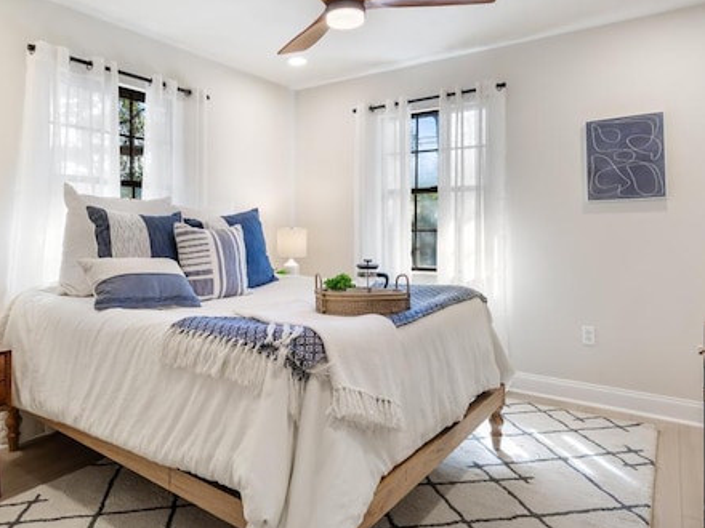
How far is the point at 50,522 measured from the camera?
1.97m

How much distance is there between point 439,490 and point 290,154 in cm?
333

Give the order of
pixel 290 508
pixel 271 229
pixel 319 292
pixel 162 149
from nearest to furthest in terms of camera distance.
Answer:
pixel 290 508, pixel 319 292, pixel 162 149, pixel 271 229

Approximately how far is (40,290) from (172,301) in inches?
31.1

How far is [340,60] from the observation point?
3.95 m

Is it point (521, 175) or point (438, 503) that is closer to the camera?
point (438, 503)

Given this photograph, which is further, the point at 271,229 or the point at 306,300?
the point at 271,229

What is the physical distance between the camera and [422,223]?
416 cm

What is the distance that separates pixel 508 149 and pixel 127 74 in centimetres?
276

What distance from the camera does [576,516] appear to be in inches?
85.4

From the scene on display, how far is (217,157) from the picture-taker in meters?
3.94

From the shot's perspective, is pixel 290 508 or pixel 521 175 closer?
pixel 290 508

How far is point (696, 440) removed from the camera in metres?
2.96

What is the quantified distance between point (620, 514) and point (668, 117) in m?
2.35

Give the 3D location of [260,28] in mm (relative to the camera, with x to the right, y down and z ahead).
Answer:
(-637, -1629, 3259)

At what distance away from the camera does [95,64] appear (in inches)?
114

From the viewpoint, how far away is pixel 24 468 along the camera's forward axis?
2.42 metres

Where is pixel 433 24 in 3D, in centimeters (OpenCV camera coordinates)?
(54, -163, 330)

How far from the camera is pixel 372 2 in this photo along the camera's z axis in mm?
2223

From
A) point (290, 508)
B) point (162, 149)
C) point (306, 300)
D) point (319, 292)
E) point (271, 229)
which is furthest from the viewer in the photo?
point (271, 229)

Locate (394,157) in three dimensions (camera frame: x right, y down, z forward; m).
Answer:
(0.35, -0.90, 4.13)

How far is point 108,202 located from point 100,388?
1.18m

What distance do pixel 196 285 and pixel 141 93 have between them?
5.45 ft
